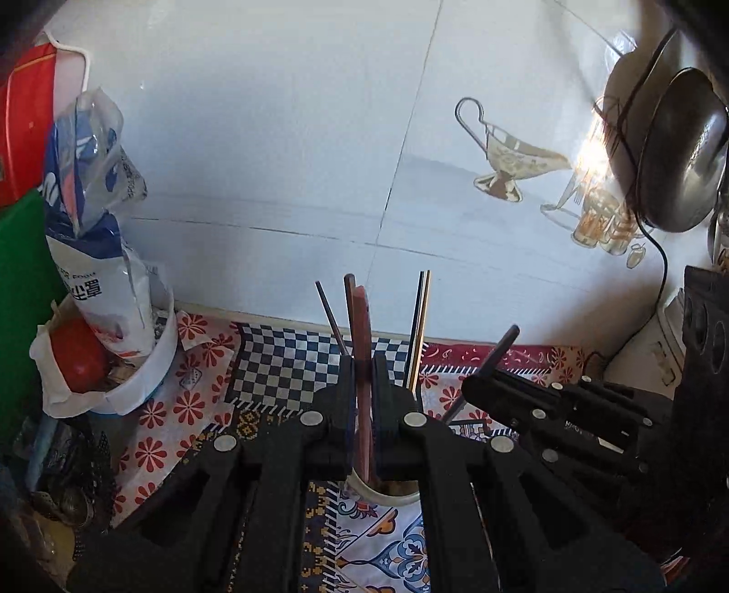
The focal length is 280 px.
Query: Between the white cup seen at (387, 500) and the pink chopstick seen at (361, 347), which is at greater depth?
Result: white cup
Query: quick q: the spot at (577, 454) under 200 mm from the cam?
Result: yes
Query: camera to the spot at (350, 106) distance pls
In mm, please. Digits only.
Result: 179
Query: Any idea how far the pink chopstick seen at (361, 347) is from the spot at (148, 247) in mm? Digits only.
Result: 306
Query: Where along the depth axis is the spot at (271, 116), counting from the camera in mm? Digits only.
Result: 181
